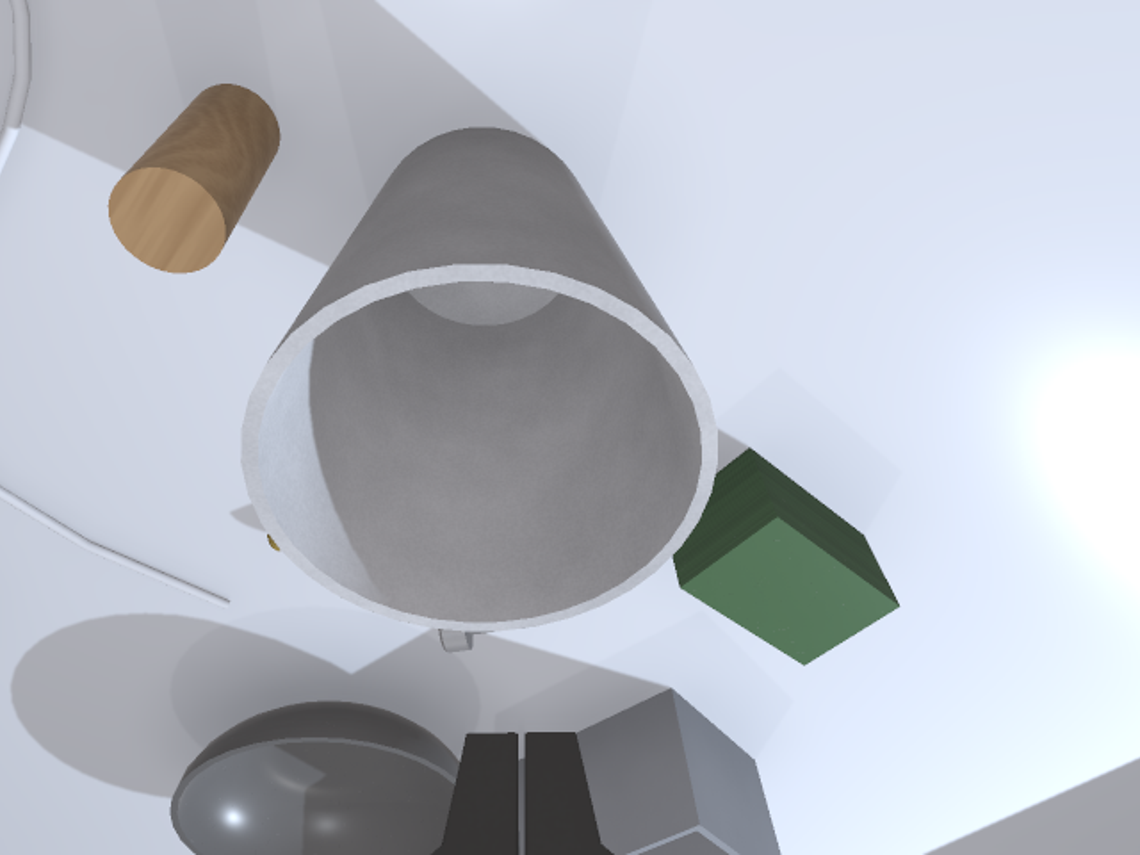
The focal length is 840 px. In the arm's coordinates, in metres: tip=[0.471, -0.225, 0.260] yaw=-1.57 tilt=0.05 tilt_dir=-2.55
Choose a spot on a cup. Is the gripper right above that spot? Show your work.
Cup: pixel (480, 403)
Going straight down, the gripper lands at: (502, 238)
Error right in the picture ≈ -0.007 m
Error up in the picture ≈ -0.032 m
Picture right, in the arm's axes = (cos(yaw), sin(yaw)) = (cos(-1.57), sin(-1.57)) = (0.001, -1.000)
Picture up, in the arm's axes = (-sin(yaw), cos(yaw)) = (1.000, 0.001)
Move = error right * picture right + error up * picture up = -0.007 * (0.001, -1.000) + (-0.032) * (1.000, 0.001) = (-0.032, 0.007) m
Goal = tip + move = (0.471, -0.225) + (-0.032, 0.007) = (0.439, -0.218) m
Distance to move = sqrt((-0.032)^2 + 0.007^2) = 0.033 m
Lined up (within 0.02 m)? 0.033 >= 0.02, so no
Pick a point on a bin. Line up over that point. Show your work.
Bin: pixel (670, 784)
Going straight down, the gripper lands at: (502, 238)
Error right in the picture ≈ 0.065 m
Error up in the picture ≈ -0.224 m
Picture right, in the arm's axes = (cos(yaw), sin(yaw)) = (cos(-1.57), sin(-1.57)) = (0.001, -1.000)
Picture up, in the arm's axes = (-sin(yaw), cos(yaw)) = (1.000, 0.001)
Move = error right * picture right + error up * picture up = 0.065 * (0.001, -1.000) + (-0.224) * (1.000, 0.001) = (-0.224, -0.065) m
Goal = tip + move = (0.471, -0.225) + (-0.224, -0.065) = (0.247, -0.290) m
Distance to move = sqrt((-0.224)^2 + (-0.065)^2) = 0.233 m
Lined up before the move (within 0.02 m)? 0.233 >= 0.02, so no
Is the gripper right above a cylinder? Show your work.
Cylinder: pixel (195, 180)
Going straight down, the gripper lands at: (502, 238)
Error right in the picture ≈ -0.062 m
Error up in the picture ≈ 0.039 m
Picture right, in the arm's axes = (cos(yaw), sin(yaw)) = (cos(-1.57), sin(-1.57)) = (0.001, -1.000)
Picture up, in the arm's axes = (-sin(yaw), cos(yaw)) = (1.000, 0.001)
Move = error right * picture right + error up * picture up = -0.062 * (0.001, -1.000) + 0.039 * (1.000, 0.001) = (0.039, 0.062) m
Goal = tip + move = (0.471, -0.225) + (0.039, 0.062) = (0.510, -0.163) m
Distance to move = sqrt(0.039^2 + 0.062^2) = 0.073 m
Lined up (within 0.02 m)? 0.073 >= 0.02, so no
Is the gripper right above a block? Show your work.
Block: pixel (781, 561)
Going straight down, the gripper lands at: (502, 238)
Error right in the picture ≈ 0.090 m
Error up in the picture ≈ -0.102 m
Picture right, in the arm's axes = (cos(yaw), sin(yaw)) = (cos(-1.57), sin(-1.57)) = (0.001, -1.000)
Picture up, in the arm's axes = (-sin(yaw), cos(yaw)) = (1.000, 0.001)
Move = error right * picture right + error up * picture up = 0.090 * (0.001, -1.000) + (-0.102) * (1.000, 0.001) = (-0.102, -0.090) m
Goal = tip + move = (0.471, -0.225) + (-0.102, -0.090) = (0.369, -0.315) m
Distance to move = sqrt((-0.102)^2 + (-0.090)^2) = 0.136 m
Lined up (within 0.02 m)? 0.136 >= 0.02, so no
